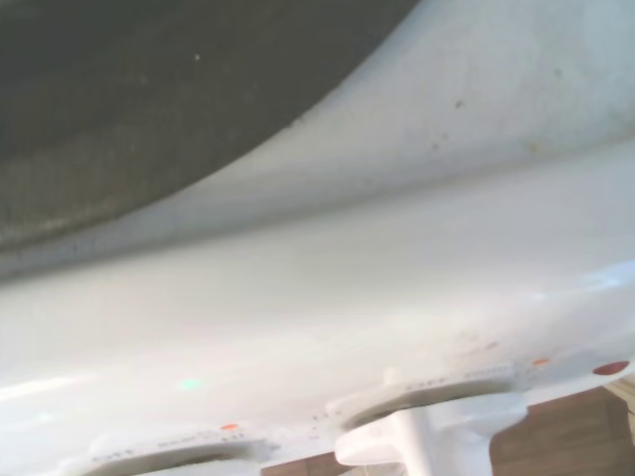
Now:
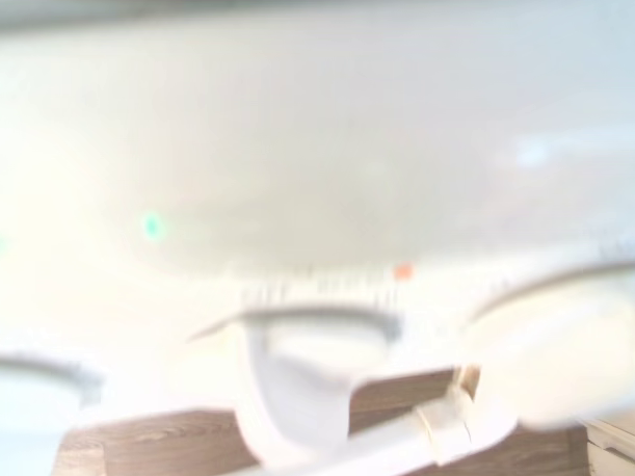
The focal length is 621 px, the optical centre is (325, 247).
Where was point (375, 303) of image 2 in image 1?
[223, 448]
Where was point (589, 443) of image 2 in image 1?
[630, 413]
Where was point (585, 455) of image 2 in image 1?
[627, 426]
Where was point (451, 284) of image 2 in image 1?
[282, 429]
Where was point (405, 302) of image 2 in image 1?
[251, 442]
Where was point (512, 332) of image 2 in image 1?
[356, 453]
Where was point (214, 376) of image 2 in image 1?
out of view
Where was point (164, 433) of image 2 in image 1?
hidden
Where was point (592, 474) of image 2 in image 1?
out of view
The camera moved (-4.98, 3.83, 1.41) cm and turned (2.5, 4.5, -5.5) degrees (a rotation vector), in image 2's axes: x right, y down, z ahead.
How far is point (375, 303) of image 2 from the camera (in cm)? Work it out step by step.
Same point in image 1: (223, 448)
Lens distortion: small
Corrected for the turn = (223, 448) rotated by (-2.5, -4.5, 5.5) degrees = (149, 469)
Parallax in x = 149 − 375 = -226 px
Pixels from centre = 149 − 325 = -176 px
Depth = (focal length × move right − pixels from centre × move ahead) / parallax = (621 × (-4.98) − (-176) × 1.41) / (-226) = (-3092.58 − (-248.16)) / (-226) = -2844.42 / (-226) = 12.6 cm
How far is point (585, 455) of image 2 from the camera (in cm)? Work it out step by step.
Same point in image 1: (627, 426)
Lens distortion: small
Corrected for the turn = (627, 426) rotated by (-2.5, -4.5, 5.5) degrees = (553, 475)
Parallax in x = 553 − 585 = -32 px
Pixels from centre = 553 − 325 = 228 px
Depth = (focal length × move right − pixels from centre × move ahead) / parallax = (621 × (-4.98) − 228 × 1.41) / (-32) = (-3092.58 − 321.48) / (-32) = -3414.06 / (-32) = 106.7 cm
